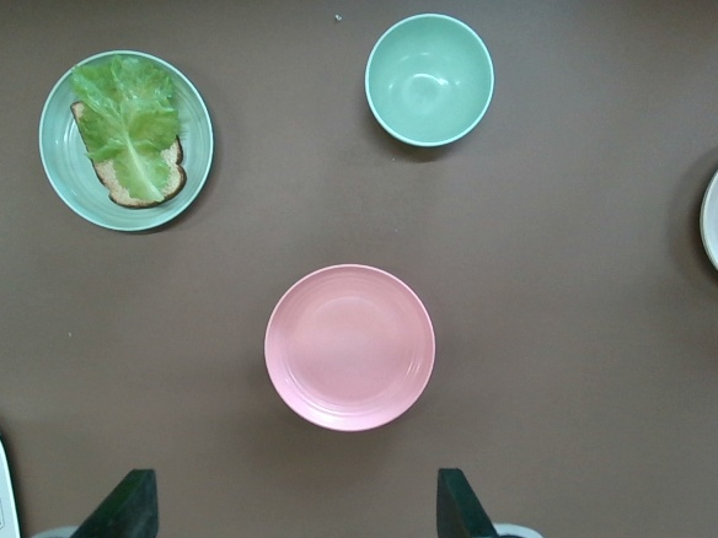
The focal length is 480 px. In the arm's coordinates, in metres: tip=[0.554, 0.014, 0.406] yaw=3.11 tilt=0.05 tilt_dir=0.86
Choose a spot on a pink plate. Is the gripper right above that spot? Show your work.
Pink plate: pixel (351, 332)
Spot straight below the gripper: (330, 309)
Error right in the image ~ 0.024 m
Error up in the image ~ -0.028 m
Image right, in the arm's axes = (cos(yaw), sin(yaw)) = (cos(3.11), sin(3.11)) = (-1.000, 0.032)
Image up, in the arm's axes = (-sin(yaw), cos(yaw)) = (-0.032, -1.000)
Move = error right * image right + error up * image up = 0.024 * (-1.000, 0.032) + (-0.028) * (-0.032, -1.000) = (-0.023, 0.029) m
Goal = tip + move = (0.554, 0.014) + (-0.023, 0.029) = (0.531, 0.043) m
Length of the move = sqrt((-0.023)**2 + 0.029**2) = 0.037 m
Lined up (within 0.02 m)? 0.037 >= 0.02, so no
